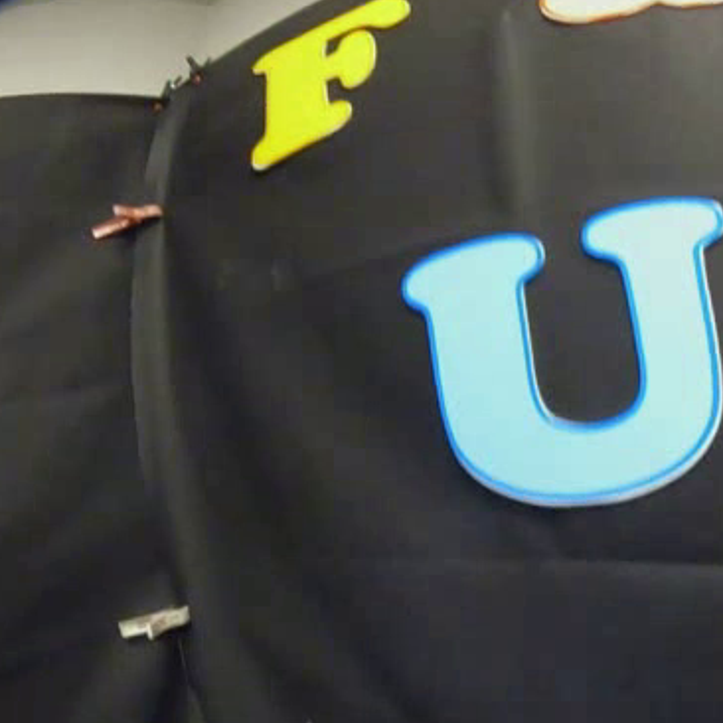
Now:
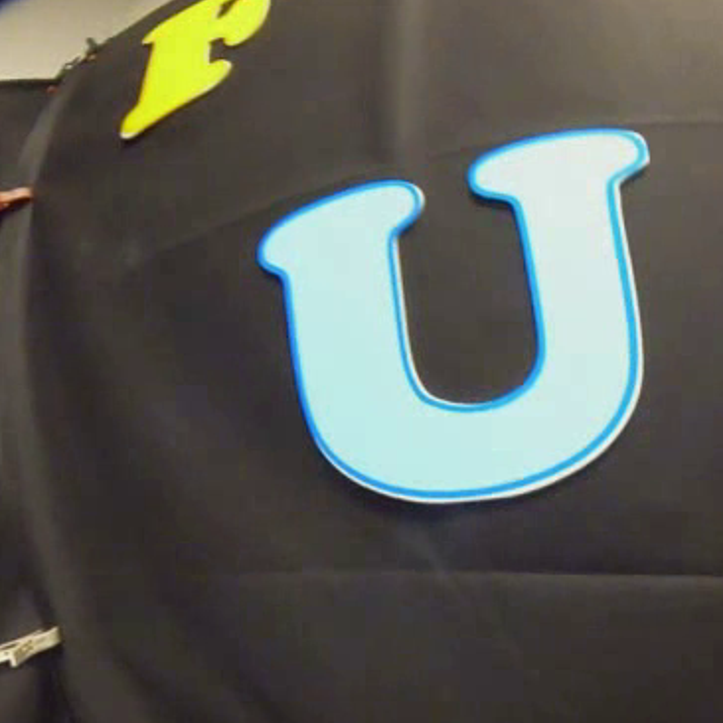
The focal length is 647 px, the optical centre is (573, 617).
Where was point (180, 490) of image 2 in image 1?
[324, 489]
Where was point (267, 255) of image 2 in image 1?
[410, 293]
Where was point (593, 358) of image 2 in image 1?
[684, 391]
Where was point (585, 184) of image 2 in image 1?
[676, 248]
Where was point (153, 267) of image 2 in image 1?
[297, 295]
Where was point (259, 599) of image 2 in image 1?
[392, 584]
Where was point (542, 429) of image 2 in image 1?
[643, 447]
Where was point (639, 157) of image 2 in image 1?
[718, 224]
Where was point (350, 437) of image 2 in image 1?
[484, 450]
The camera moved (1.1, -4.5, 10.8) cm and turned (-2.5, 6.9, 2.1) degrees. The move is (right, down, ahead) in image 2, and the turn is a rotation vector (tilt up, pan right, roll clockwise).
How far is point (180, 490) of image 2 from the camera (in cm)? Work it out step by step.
In image 1: (324, 489)
Lens distortion: too large to triangulate
Depth: about 54.8 cm
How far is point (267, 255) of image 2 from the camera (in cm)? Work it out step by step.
In image 1: (410, 293)
Lens distortion: too large to triangulate
Depth: about 43.0 cm
